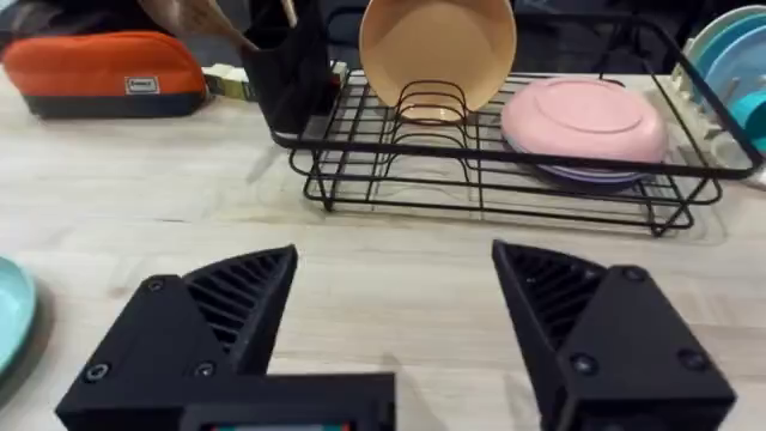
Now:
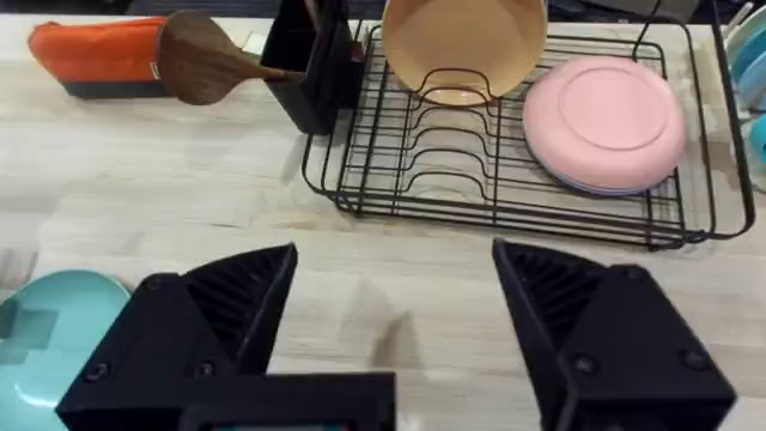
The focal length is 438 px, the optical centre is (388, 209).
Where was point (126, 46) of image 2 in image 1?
[103, 55]
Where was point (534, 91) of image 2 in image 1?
[509, 102]
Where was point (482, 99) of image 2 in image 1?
[458, 116]
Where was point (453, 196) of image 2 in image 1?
[434, 193]
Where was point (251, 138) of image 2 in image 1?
[219, 148]
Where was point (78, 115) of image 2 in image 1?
[36, 132]
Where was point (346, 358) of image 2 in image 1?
[305, 355]
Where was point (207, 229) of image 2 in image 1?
[151, 224]
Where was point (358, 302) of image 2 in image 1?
[324, 292]
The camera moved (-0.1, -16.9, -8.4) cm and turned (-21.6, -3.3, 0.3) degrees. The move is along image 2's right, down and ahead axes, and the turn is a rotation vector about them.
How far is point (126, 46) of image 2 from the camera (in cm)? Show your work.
In image 1: (103, 55)
Lens distortion: small
With the camera's turn undone = (103, 55) rotated by (21.6, 3.3, -0.3) degrees = (74, -157)
Disparity in y = -157 − 46 = -203 px
Pixels from centre = -157 − 209 = -366 px
Depth = (focal length × move down − pixels from centre × move ahead) / disparity = (438 × (-16.9) − (-366) × (-8.4)) / (-203) = (-7402.2 − 3074.4) / (-203) = -10476.6 / (-203) = 51.6 cm
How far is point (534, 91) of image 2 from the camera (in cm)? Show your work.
In image 1: (509, 102)
Lens distortion: small
With the camera's turn undone = (509, 102) rotated by (21.6, 3.3, -0.3) degrees = (562, -107)
Disparity in y = -107 − 91 = -198 px
Pixels from centre = -107 − 209 = -316 px
Depth = (focal length × move down − pixels from centre × move ahead) / disparity = (438 × (-16.9) − (-316) × (-8.4)) / (-198) = (-7402.2 − 2654.4) / (-198) = -10056.6 / (-198) = 50.8 cm
